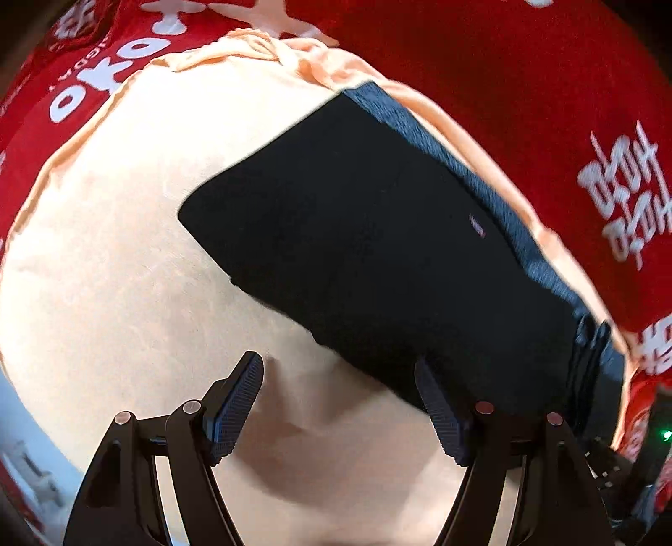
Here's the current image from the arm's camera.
the spot at pixel (225, 285) observed depth: 16.1 centimeters
larger camera distance the spot at pixel (177, 196) or the spot at pixel (147, 359): the spot at pixel (177, 196)
line length the spot at pixel (491, 112) to the spot at pixel (147, 359): 41.5 centimeters
viewer distance to the spot at pixel (218, 250): 16.0 centimeters
farther from camera (the spot at pixel (338, 392) vs the spot at pixel (255, 146)): the spot at pixel (255, 146)
the spot at pixel (491, 112) range from camera: 21.6 centimeters
dist the spot at pixel (225, 285) to the spot at pixel (177, 196): 8.5 centimeters
